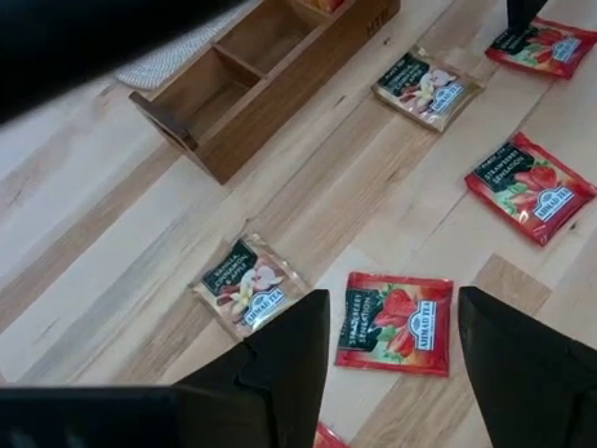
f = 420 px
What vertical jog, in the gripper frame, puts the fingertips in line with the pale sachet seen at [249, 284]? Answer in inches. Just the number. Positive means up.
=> -3.3
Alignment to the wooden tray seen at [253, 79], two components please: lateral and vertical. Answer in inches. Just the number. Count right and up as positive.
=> [-3.9, 2.4]
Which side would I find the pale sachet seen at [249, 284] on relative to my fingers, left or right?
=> left
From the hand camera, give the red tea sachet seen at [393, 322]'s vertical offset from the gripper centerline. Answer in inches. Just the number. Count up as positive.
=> -3.9
